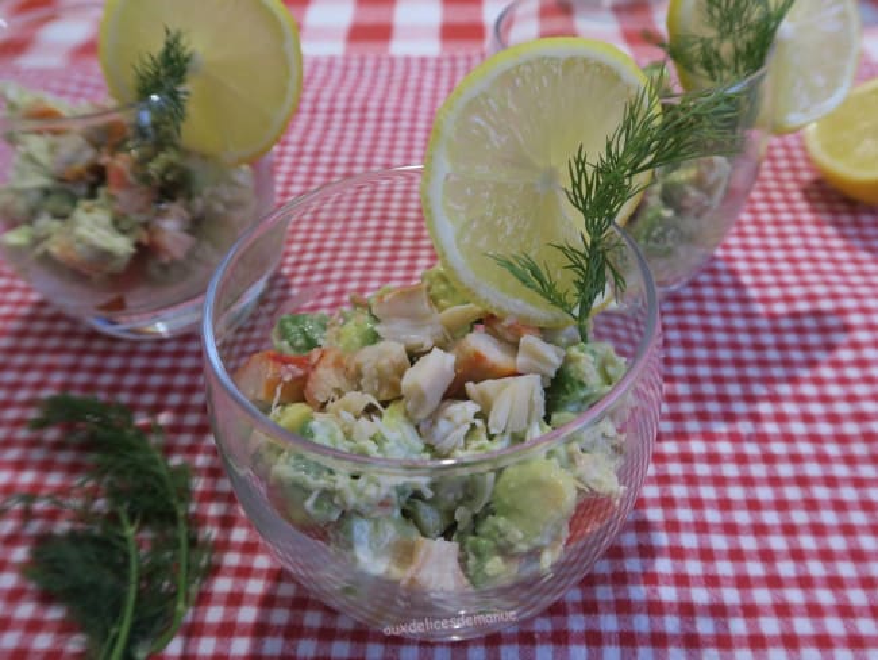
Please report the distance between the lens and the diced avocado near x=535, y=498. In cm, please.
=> 22.7 centimetres
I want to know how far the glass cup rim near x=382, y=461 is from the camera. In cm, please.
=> 21.6 centimetres
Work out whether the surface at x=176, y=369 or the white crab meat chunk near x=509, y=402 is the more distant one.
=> the surface at x=176, y=369
